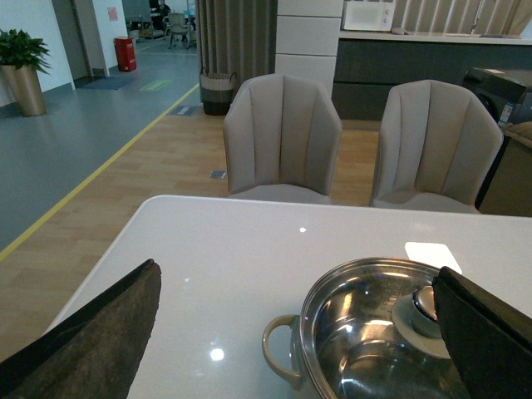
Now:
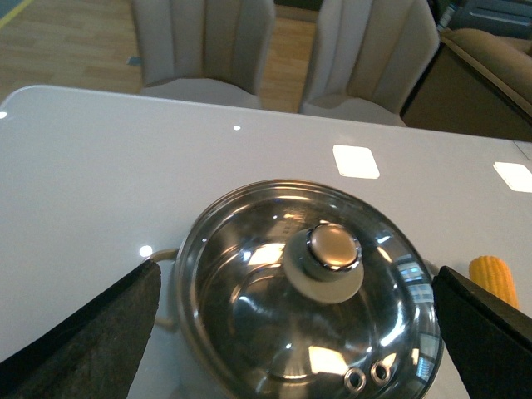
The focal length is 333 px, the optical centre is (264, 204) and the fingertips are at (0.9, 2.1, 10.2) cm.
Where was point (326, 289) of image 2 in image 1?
[437, 345]
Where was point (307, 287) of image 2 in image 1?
[420, 343]
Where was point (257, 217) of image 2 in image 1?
[360, 292]
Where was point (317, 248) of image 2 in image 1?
[424, 307]
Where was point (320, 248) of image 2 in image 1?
[427, 307]
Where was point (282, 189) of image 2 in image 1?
[380, 267]
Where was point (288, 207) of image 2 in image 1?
[386, 284]
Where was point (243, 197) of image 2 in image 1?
[346, 274]
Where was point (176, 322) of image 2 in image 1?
[303, 375]
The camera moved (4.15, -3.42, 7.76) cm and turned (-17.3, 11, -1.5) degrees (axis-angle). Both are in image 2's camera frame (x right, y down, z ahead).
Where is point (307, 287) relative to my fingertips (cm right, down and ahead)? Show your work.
In image 1: (420, 343)
Lens distortion: small
With the camera's turn undone = (420, 343) rotated by (17.3, -11, 1.5) degrees = (337, 233)
Parallax in y = 233 - 287 = -54 px
Pixels from centre = 233 - 204 = 29 px
Depth = (focal length * move down - pixels from centre * move ahead) / parallax = (333 * (-3.42) - 29 * 7.76) / (-54) = (-1138.86 - 225.04) / (-54) = -1363.9 / (-54) = 25.3 cm
Right of the camera = (x - centre x) * depth / focal length = (307 - 264) * 25.3 / 333 = 3.3 cm
Down from the camera = (y - centre y) * depth / focal length = (287 - 204) * 25.3 / 333 = 6.3 cm
Offset = (right, down, depth) - fingertips = (3.3, 6.3, 25.3) - (0.9, 2.1, 10.2) = (2.4, 4.2, 15.1) cm
Between the fingers? no
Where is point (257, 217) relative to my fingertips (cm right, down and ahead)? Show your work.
In image 1: (360, 292)
Lens distortion: small
With the camera's turn undone = (360, 292) rotated by (17.3, -11, 1.5) degrees = (290, 189)
Parallax in x = 290 - 257 = 33 px
Pixels from centre = 290 - 264 = 26 px
Depth = (focal length * move right - pixels from centre * move ahead) / parallax = (333 * 4.15 - 26 * 7.76) / 33 = (1381.95 - 201.76) / 33 = 1180.19 / 33 = 35.8 cm
Right of the camera = (x - centre x) * depth / focal length = (257 - 264) * 35.8 / 333 = -0.8 cm
Down from the camera = (y - centre y) * depth / focal length = (217 - 204) * 35.8 / 333 = 1.4 cm
Offset = (right, down, depth) - fingertips = (-0.8, 1.4, 35.8) - (0.9, 2.1, 10.2) = (-1.7, -0.7, 25.6) cm
Between the fingers? no
